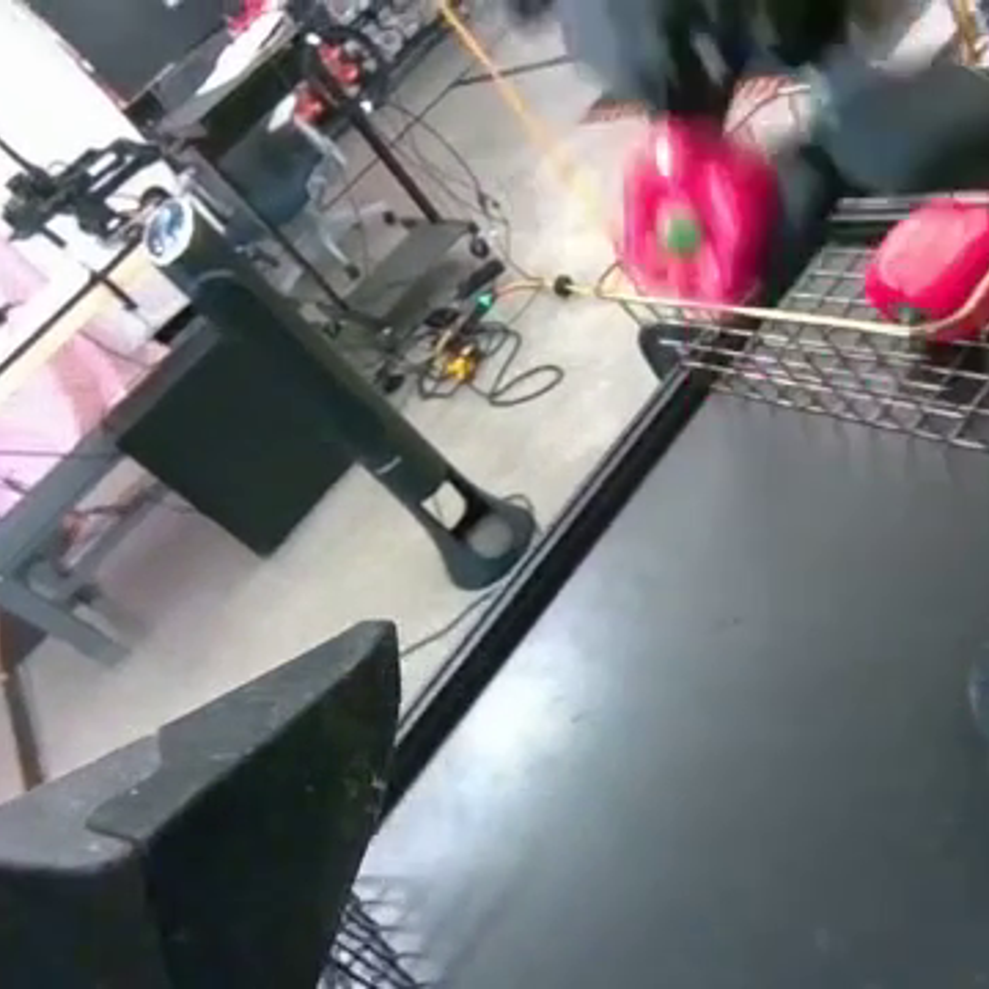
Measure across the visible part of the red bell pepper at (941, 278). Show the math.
Physical size ≈ 7.5 cm
Opposite edges: (921, 321), (975, 207)
Apparent size = sqrt((975 - 921)^2 + (321 - 207)^2) = 126 px
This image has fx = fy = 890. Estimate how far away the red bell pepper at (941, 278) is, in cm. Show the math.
Depth = focal length * physical size / apparent size = 890 * 7.5 / 126 = 53.0 cm
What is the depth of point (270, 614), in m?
2.579
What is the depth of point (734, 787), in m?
0.452
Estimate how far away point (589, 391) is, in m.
2.441
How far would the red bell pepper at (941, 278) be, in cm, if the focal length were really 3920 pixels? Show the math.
Depth = focal length * physical size / apparent size = 3920 * 7.5 / 126 = 233.3 cm
